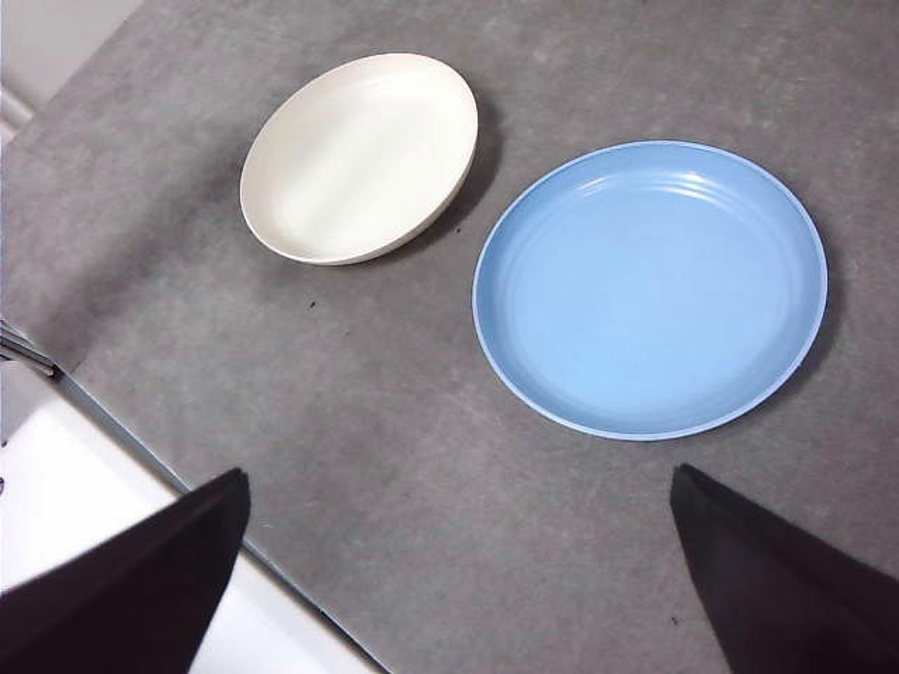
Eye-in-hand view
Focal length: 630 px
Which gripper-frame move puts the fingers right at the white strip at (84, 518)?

The move is 265 mm to the left, 211 mm down and 268 mm forward.

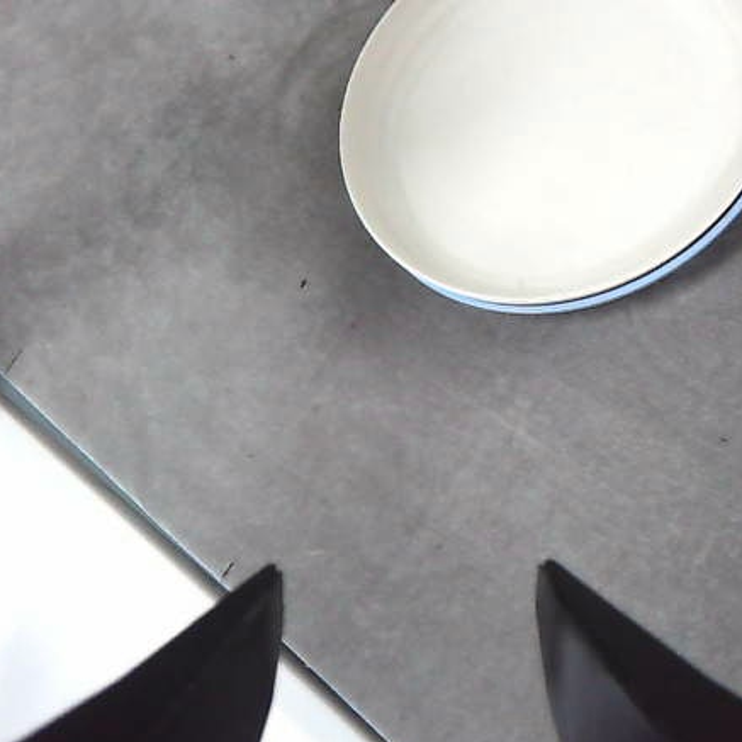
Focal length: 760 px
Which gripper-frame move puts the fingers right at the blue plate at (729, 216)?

The move is 132 mm to the right, 30 mm up and 216 mm forward.

